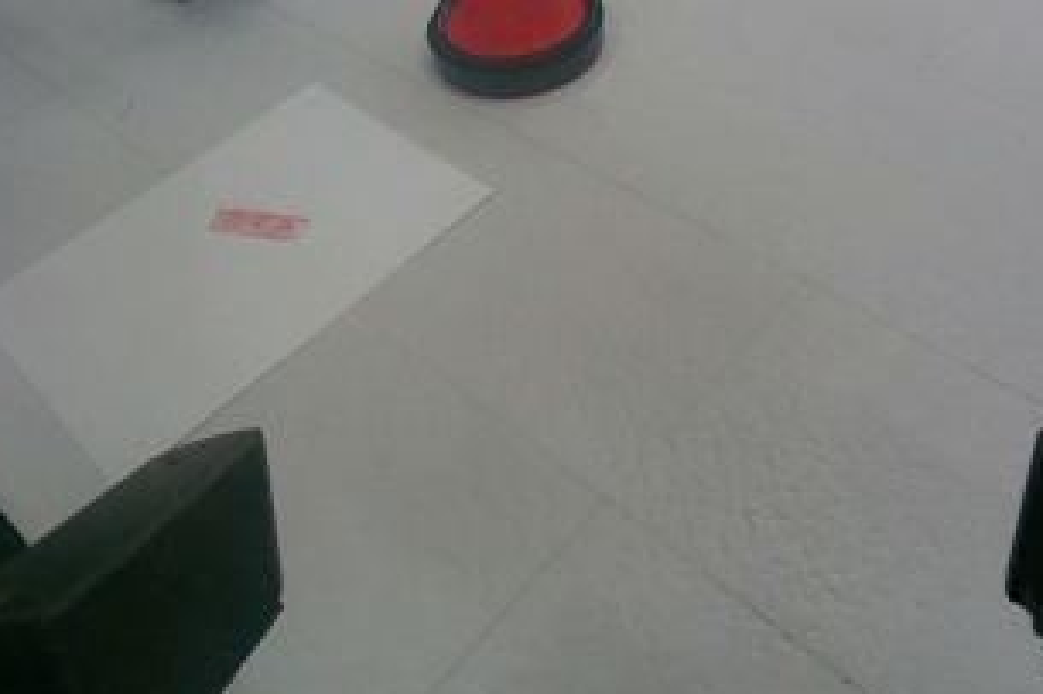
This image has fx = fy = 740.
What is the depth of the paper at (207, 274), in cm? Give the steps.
Physical size ≈ 14.5 cm
Opposite edges: (45, 397), (395, 134)
Apparent size = √((395 − 45)² + (397 − 134)²) = 438 px
Distance = focal length × physical size / apparent size = 740 × 14.5 / 438 = 24.5 cm
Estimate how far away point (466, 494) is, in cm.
19.4
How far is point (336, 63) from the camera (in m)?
0.302
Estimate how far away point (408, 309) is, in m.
0.229
